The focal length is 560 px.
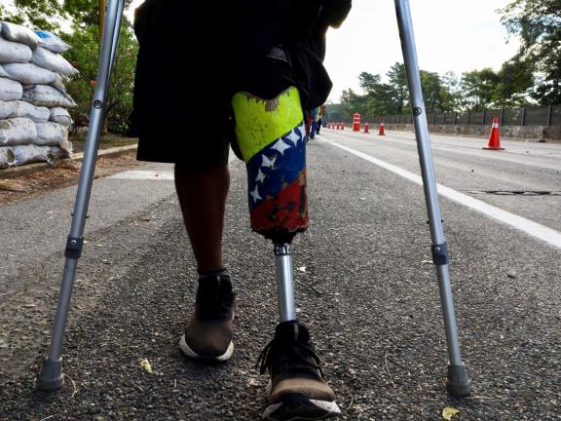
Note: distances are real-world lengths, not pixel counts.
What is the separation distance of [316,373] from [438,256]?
0.44m

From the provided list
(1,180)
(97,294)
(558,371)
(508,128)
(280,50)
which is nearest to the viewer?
(280,50)

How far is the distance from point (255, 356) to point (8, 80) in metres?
5.25

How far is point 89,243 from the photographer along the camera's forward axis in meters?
2.82

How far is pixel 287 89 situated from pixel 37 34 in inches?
261

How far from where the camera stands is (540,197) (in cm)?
498

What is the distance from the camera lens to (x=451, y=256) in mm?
2747

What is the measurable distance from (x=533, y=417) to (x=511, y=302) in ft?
2.79

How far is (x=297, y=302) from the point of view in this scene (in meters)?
2.02

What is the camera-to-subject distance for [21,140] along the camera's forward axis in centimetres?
582

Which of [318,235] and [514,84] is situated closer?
[318,235]

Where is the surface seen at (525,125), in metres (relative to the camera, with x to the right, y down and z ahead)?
(11.38, -3.96, 26.45)

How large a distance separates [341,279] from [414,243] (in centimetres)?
85

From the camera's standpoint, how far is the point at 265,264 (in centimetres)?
253

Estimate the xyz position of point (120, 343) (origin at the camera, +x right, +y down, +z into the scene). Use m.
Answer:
(-0.47, 0.39, 1.63)

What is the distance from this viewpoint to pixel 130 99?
12202mm

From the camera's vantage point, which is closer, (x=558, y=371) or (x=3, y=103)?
(x=558, y=371)

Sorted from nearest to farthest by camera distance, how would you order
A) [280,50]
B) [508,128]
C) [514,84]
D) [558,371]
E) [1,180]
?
1. [280,50]
2. [558,371]
3. [1,180]
4. [508,128]
5. [514,84]

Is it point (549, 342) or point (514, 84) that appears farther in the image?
point (514, 84)

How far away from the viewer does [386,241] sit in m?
3.08

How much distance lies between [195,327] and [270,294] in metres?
0.57

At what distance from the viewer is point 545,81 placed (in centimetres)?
4121

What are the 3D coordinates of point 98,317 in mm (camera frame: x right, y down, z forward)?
(-594, 349, 1823)
